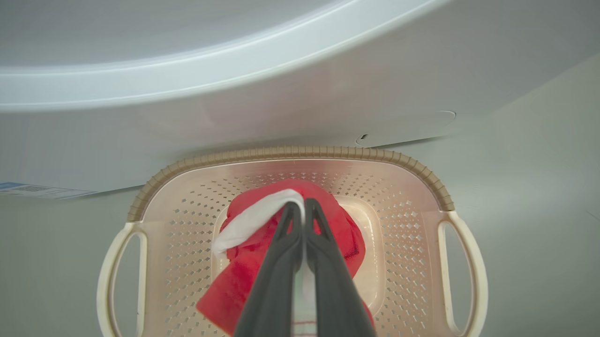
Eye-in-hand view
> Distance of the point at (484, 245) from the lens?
About 365 mm.
